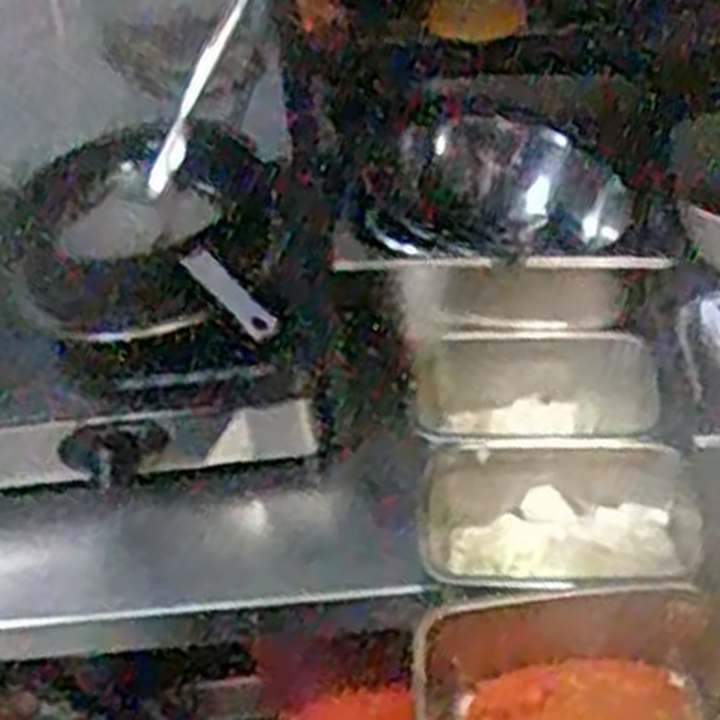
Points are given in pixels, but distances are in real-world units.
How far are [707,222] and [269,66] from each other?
41.3 centimetres

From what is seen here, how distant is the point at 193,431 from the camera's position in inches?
39.29

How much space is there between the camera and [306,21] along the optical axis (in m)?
1.113

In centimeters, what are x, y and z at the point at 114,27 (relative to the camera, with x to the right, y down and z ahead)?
(-23.4, -31.8, 120.9)

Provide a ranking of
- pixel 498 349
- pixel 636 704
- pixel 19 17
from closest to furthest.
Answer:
pixel 636 704 → pixel 498 349 → pixel 19 17

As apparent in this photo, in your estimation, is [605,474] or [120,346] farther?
[120,346]

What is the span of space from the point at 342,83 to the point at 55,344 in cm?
33.3

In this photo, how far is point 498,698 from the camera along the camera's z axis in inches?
30.99

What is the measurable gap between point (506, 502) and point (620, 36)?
404mm

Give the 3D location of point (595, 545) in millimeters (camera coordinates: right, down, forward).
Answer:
(161, 127, 868)

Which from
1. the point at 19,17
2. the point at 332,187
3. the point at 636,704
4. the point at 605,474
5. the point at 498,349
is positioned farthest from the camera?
the point at 19,17

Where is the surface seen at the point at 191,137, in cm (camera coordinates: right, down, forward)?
(-15.0, -19.8, 112.8)

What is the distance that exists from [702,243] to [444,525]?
0.384 m

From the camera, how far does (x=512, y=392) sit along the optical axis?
100.3 cm

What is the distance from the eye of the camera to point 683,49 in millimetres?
1003

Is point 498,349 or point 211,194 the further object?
point 211,194

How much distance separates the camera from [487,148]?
3.830ft

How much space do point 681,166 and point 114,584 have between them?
0.588 m

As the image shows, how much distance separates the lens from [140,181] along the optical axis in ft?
3.707

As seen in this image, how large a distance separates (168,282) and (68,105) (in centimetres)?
28.8

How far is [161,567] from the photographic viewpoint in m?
0.999

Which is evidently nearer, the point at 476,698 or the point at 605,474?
the point at 476,698

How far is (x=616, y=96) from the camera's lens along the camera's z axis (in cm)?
107.8
